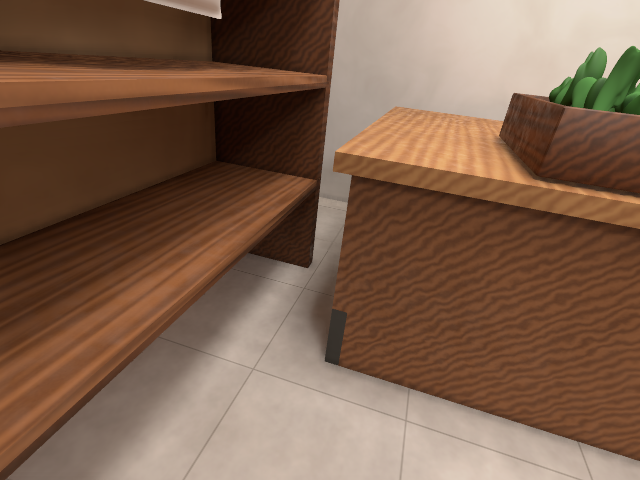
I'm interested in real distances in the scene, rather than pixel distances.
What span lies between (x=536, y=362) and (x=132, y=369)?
144.8 centimetres

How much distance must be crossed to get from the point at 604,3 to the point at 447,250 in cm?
219.7

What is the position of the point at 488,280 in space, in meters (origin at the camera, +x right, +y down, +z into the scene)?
(0.528, 0.127, 1.079)

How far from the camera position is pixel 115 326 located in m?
0.76

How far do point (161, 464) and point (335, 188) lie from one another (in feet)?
7.96

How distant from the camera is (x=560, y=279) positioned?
1.01 meters

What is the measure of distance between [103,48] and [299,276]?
1.33m

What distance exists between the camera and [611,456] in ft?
3.91

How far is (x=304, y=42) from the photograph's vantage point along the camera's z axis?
1.55m

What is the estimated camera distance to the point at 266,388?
1.30m

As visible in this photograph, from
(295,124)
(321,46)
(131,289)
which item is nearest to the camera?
(131,289)

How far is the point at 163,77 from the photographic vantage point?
67.2cm

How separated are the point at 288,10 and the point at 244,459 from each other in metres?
1.75

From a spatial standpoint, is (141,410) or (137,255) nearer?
(137,255)

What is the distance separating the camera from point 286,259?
208.6cm

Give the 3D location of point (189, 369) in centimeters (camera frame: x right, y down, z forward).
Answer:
(-50.7, 50.3, 133.7)

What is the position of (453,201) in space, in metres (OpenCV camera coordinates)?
(0.392, -0.113, 1.011)

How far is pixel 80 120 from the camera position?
3.722 feet

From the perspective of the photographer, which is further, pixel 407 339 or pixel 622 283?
pixel 407 339

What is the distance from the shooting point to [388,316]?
1250mm

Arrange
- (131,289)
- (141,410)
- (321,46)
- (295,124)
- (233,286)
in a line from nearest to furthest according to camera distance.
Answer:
(131,289) < (141,410) < (321,46) < (295,124) < (233,286)

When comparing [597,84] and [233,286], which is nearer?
[597,84]

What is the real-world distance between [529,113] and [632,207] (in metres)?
0.46
